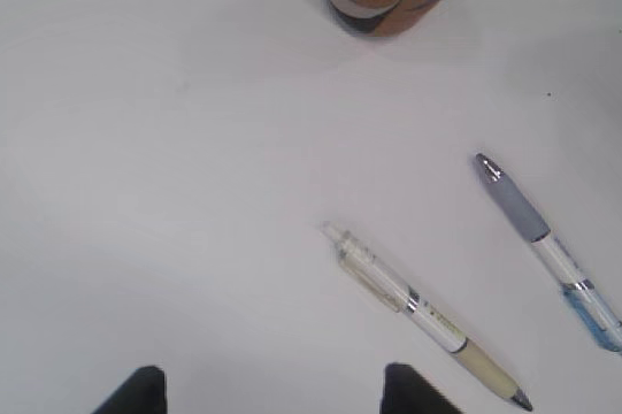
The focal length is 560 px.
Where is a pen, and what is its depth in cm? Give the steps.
Pixel: (358, 259)
Opposite edges: (322, 229), (527, 410)
Apparent span = √((527 − 322)² + (410 − 229)²) = 273 px
True span ≈ 14.5 cm
Depth = focal length × true span ÷ apparent span = 560 × 14.5 ÷ 273 = 29.7 cm
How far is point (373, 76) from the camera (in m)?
0.294
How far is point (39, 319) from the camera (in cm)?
26.1
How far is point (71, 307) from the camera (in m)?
0.264
